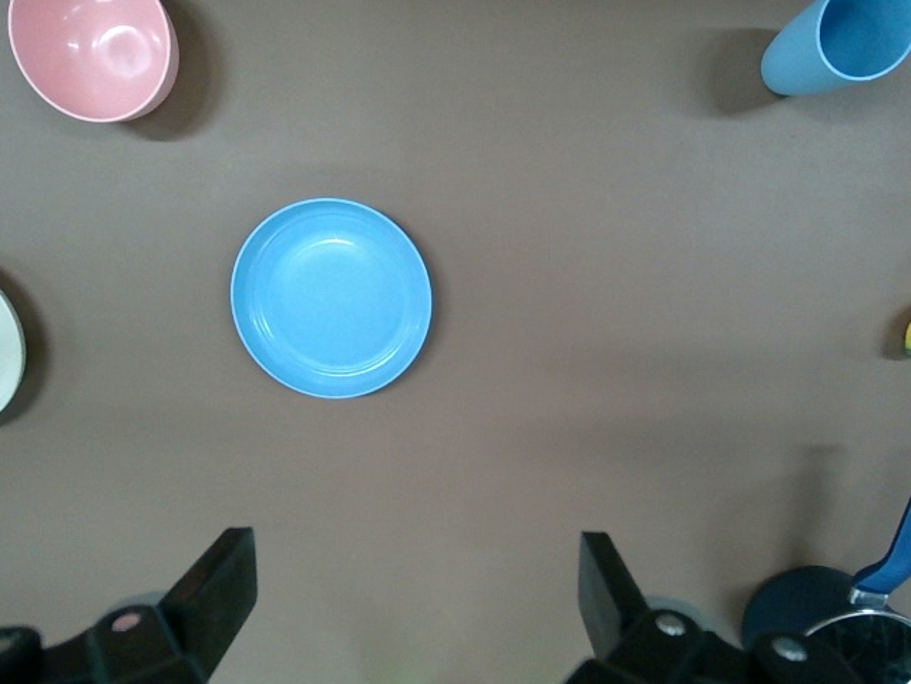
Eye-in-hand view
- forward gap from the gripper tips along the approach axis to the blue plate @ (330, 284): 40.2 cm.
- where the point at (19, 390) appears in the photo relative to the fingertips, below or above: Above.
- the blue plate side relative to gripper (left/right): Left.
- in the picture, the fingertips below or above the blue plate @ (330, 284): Below.
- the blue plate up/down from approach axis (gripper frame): Up by 7.4 cm.
